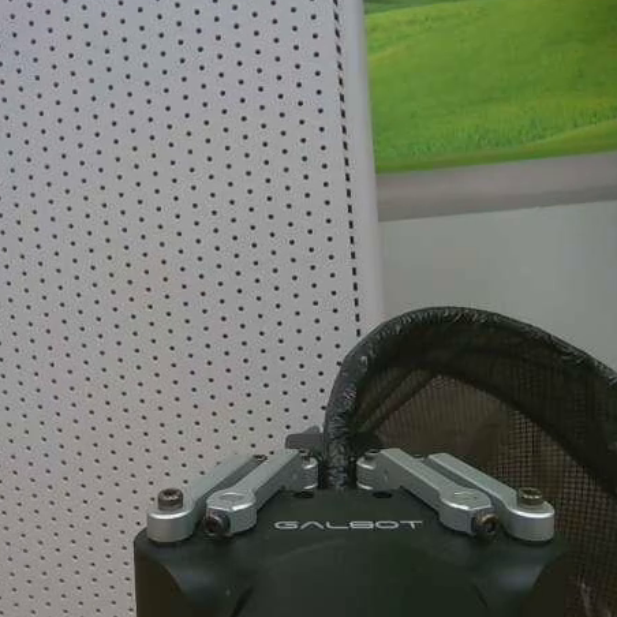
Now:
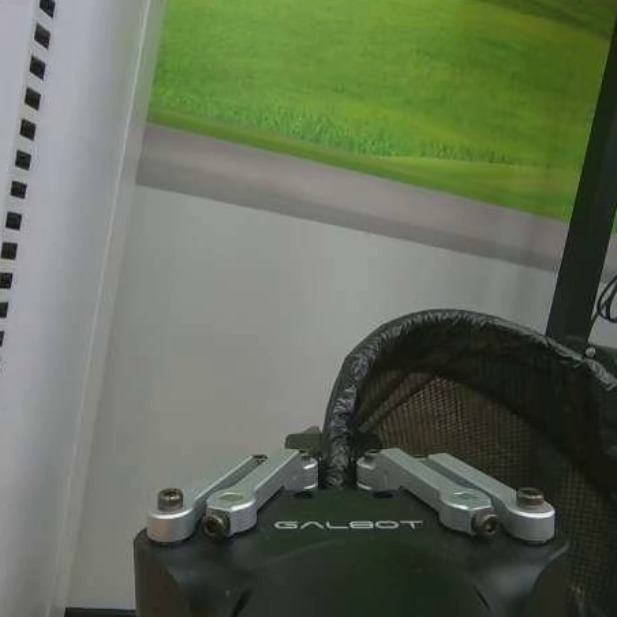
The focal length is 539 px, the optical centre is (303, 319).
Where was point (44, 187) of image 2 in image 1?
[365, 249]
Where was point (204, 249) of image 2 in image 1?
[410, 258]
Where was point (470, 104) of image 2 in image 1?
[609, 68]
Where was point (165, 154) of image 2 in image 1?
hidden
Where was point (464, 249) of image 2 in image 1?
out of view
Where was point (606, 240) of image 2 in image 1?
out of view
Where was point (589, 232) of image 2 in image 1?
out of view
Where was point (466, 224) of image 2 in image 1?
out of view
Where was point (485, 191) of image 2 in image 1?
out of view
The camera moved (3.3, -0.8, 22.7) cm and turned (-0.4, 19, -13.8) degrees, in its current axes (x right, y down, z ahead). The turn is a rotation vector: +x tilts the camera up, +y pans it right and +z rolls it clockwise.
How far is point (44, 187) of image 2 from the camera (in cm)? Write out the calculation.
Match in image 1: (365, 249)
Lens distortion: small
Without the rotation = (365, 249) rotated by (0.4, -19, 13.8) degrees = (202, 240)
Shift in x = 202 - 44 = 158 px
Pixels from centre = 202 - 303 = -101 px
Depth = (focal length * move right - pixels from centre * move ahead) / shift = (539 * 3.3 - (-101) * 22.7) / 158 = (1778.7 - (-2292.7)) / 158 = 4071.4 / 158 = 25.8 cm
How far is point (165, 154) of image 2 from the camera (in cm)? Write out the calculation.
Match in image 1: hidden, so can't triangulate
Depth: about 74.4 cm
